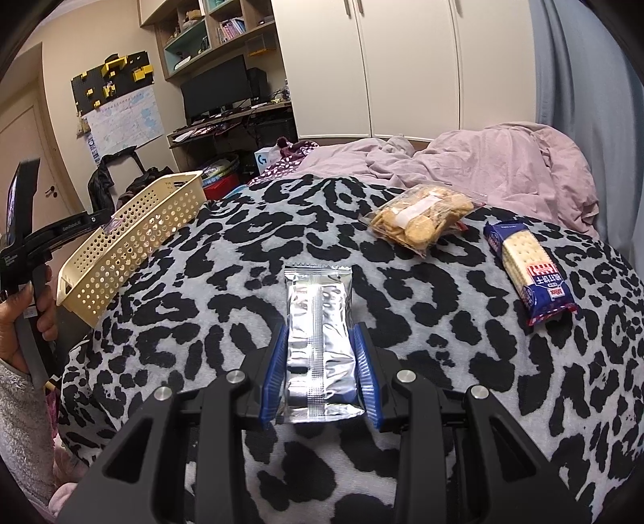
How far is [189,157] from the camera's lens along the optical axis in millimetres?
2081

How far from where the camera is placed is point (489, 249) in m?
0.20

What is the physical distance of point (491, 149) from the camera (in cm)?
57.0

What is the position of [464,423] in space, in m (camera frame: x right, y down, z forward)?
(0.045, 0.049, 0.056)

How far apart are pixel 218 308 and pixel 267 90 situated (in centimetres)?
194.7

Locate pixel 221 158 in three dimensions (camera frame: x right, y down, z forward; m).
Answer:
(-0.844, -0.914, 1.837)

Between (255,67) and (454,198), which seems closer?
(454,198)

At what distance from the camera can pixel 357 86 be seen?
0.98m

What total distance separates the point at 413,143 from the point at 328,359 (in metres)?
1.23

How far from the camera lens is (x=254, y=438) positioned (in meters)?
0.11

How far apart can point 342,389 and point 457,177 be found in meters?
0.74

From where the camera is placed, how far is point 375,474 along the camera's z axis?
0.09 metres

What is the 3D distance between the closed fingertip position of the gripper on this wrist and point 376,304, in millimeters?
60

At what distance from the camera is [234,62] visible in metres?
1.24

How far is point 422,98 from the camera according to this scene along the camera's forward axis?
35.10 inches

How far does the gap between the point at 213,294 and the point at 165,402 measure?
0.513ft

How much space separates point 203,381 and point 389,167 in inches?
28.25

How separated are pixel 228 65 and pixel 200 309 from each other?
1933 millimetres

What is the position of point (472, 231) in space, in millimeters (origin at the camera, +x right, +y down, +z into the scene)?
(156, -36, 220)

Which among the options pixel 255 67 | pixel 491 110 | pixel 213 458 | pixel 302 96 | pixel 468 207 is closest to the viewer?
pixel 213 458

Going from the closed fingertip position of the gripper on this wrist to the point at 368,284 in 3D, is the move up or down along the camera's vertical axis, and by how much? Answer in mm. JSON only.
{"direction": "up", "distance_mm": 22}

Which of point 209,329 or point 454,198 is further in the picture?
point 454,198

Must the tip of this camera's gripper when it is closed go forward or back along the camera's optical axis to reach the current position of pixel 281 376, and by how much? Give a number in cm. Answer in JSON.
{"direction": "back", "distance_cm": 3.9}

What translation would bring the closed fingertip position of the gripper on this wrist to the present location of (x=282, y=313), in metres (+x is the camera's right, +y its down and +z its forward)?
(-0.030, -0.001, 0.050)

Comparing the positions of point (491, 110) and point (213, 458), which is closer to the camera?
point (213, 458)

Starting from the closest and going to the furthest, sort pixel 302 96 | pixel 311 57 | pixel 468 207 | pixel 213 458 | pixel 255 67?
pixel 213 458 → pixel 468 207 → pixel 311 57 → pixel 302 96 → pixel 255 67

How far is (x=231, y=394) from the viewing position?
0.07m
